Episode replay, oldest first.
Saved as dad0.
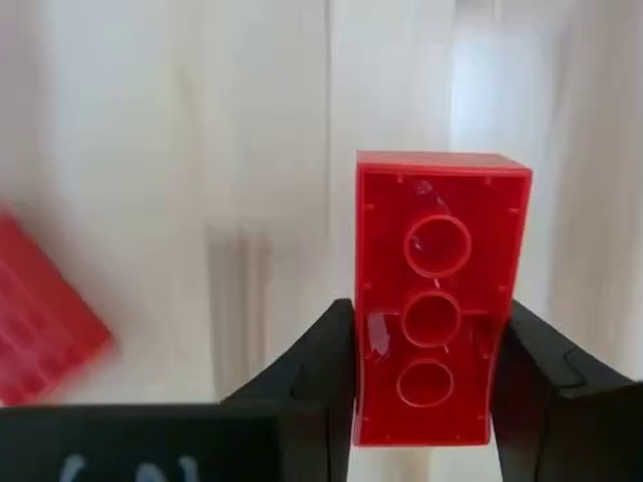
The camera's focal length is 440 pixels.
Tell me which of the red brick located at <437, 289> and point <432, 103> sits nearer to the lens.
the red brick located at <437, 289>
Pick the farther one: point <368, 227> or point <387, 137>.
point <387, 137>
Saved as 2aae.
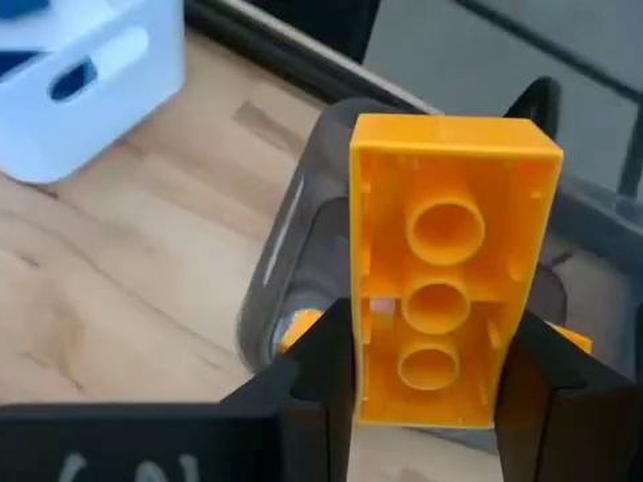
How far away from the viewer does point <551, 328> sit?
about 0.080 m
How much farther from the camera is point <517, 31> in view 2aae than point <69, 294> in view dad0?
1.479 m
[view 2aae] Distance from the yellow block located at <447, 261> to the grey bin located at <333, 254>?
about 0.185 m
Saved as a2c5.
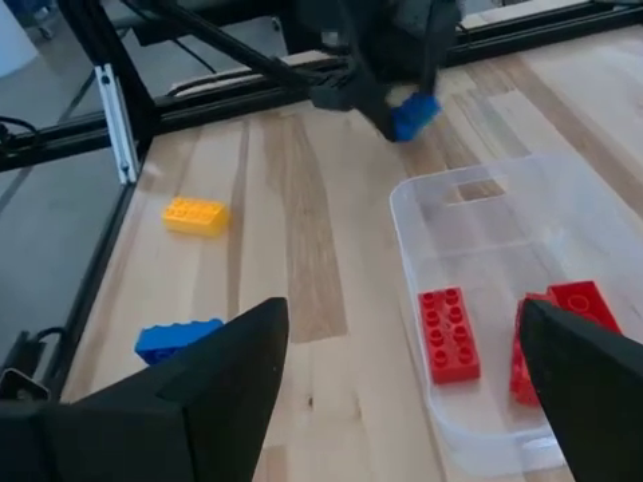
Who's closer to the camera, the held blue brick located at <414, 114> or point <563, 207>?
point <563, 207>
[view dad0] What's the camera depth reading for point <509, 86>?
about 0.150 m
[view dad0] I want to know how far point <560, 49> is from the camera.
about 0.148 m
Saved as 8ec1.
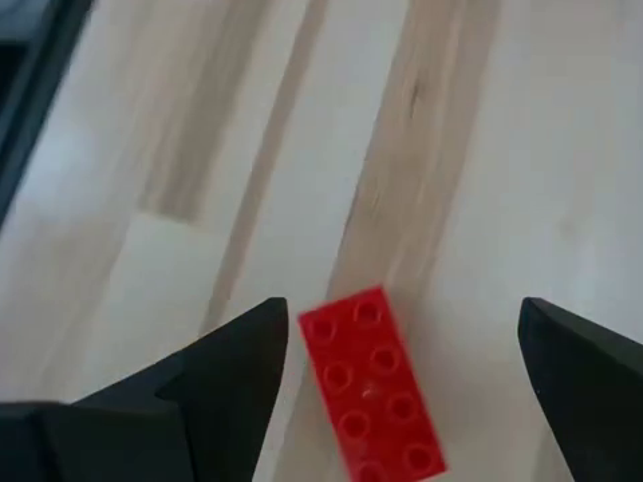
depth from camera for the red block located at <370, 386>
about 0.138 m
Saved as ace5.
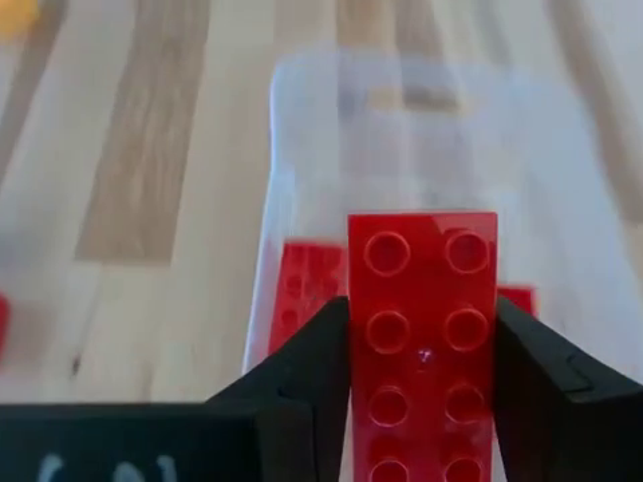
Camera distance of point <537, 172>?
about 0.265 m
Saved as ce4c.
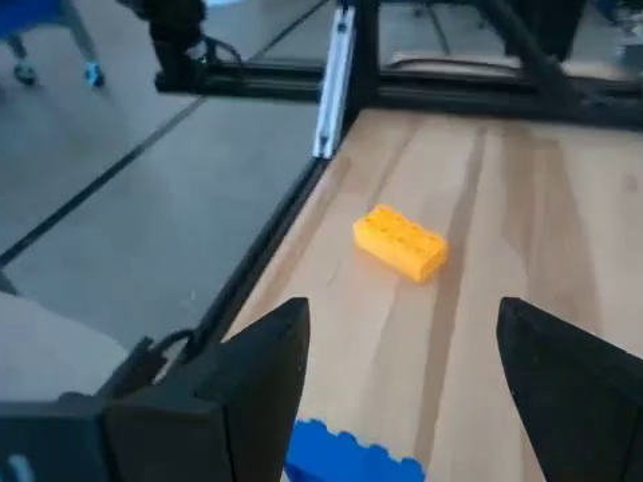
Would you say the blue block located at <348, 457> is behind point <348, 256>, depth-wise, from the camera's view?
no
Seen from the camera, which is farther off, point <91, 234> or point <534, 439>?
point <91, 234>
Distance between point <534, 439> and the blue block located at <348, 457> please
about 0.127 m
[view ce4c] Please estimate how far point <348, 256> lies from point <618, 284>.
about 0.190 m
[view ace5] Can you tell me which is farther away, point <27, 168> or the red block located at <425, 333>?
point <27, 168>
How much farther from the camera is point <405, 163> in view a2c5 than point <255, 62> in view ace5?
0.179 m
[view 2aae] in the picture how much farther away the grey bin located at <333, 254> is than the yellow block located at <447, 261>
about 0.185 m
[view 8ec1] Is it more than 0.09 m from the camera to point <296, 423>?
yes
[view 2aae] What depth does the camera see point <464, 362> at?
about 0.088 m
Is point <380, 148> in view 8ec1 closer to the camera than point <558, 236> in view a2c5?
yes
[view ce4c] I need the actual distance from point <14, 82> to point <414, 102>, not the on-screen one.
about 3.580 m
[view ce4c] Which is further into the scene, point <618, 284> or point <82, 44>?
point <82, 44>
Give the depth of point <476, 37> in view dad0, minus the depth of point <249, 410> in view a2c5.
0.066 m
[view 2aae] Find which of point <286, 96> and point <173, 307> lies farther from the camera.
point <286, 96>
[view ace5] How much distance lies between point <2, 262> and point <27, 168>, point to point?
about 0.056 m
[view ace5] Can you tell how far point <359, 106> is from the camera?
about 0.280 m
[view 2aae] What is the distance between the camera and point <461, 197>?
about 0.069 m
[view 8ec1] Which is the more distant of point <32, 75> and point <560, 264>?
point <32, 75>
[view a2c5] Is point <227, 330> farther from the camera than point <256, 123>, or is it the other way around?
point <256, 123>
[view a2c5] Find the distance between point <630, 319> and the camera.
about 0.284 m
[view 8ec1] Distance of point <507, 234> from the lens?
about 0.160 m
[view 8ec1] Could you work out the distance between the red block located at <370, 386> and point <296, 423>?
about 0.040 m
